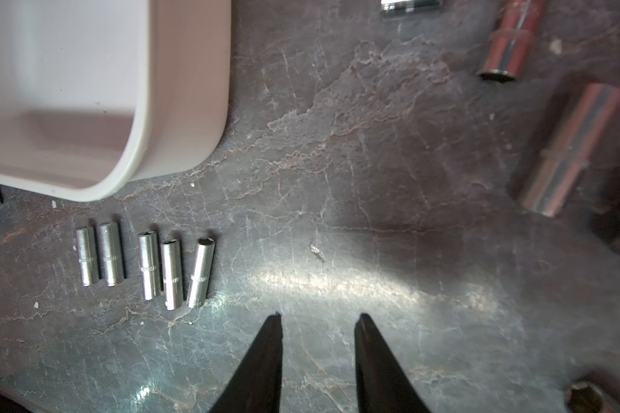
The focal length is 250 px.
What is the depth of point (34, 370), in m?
0.278
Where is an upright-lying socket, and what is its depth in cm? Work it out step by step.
Location: (110, 248)
Opposite edges: (107, 223), (116, 285)
Apparent size = √((116 − 107)² + (285 − 223)²) = 63 px
Real size ≈ 4.8 cm
Distance = focal length × real size ÷ apparent size = 250 × 4.8 ÷ 63 = 19.0 cm
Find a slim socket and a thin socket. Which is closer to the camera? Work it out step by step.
Slim socket: at (83, 233), depth ≈ 21.0 cm
Thin socket: at (205, 243), depth ≈ 16.8 cm
Comparison: 16.8 < 21.0
Answer: thin socket
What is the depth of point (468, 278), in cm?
12.3
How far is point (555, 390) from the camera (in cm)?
11.5
